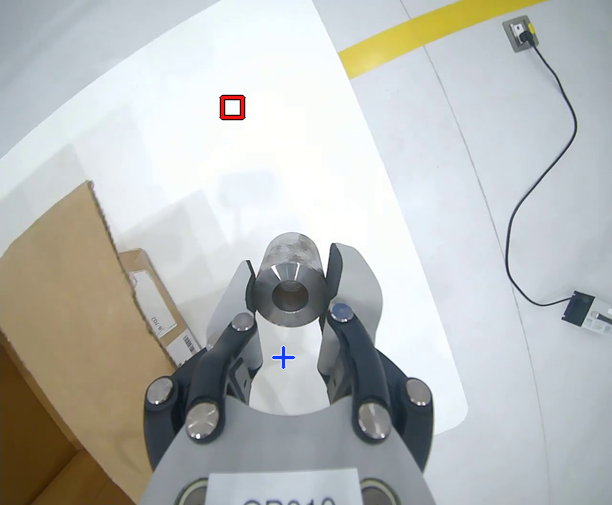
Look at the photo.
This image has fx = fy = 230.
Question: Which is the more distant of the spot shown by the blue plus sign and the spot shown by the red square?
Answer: The spot shown by the blue plus sign

